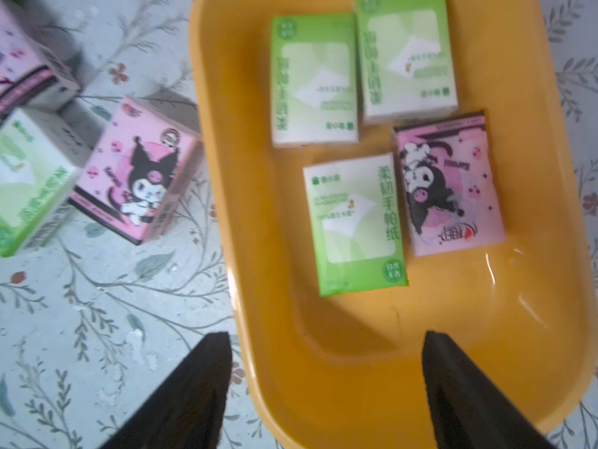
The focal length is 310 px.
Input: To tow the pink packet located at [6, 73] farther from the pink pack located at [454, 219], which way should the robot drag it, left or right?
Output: left
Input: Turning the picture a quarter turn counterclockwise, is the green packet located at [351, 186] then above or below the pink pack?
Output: below
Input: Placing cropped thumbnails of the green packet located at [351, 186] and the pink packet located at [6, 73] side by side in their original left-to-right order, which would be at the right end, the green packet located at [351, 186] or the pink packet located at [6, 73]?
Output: the green packet
